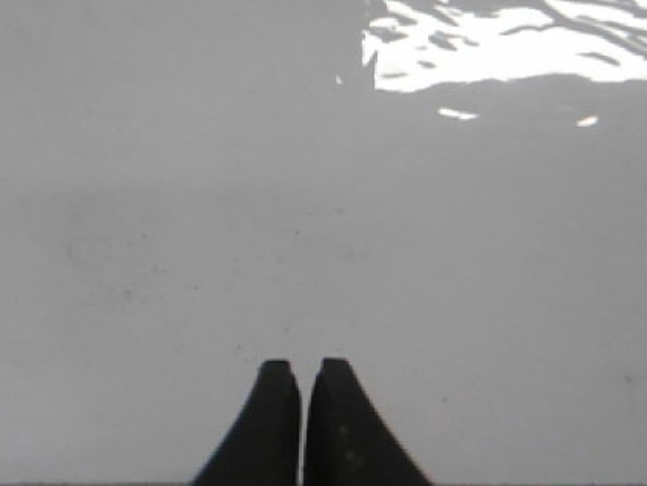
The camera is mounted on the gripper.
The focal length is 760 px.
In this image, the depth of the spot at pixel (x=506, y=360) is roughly 15.7 cm.
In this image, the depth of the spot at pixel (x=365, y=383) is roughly 15.6 cm.
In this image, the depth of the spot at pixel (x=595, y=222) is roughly 16.3 cm.
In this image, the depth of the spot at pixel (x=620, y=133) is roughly 16.7 cm.
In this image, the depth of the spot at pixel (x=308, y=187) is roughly 16.4 cm.
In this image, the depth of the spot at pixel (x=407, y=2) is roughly 17.2 cm.
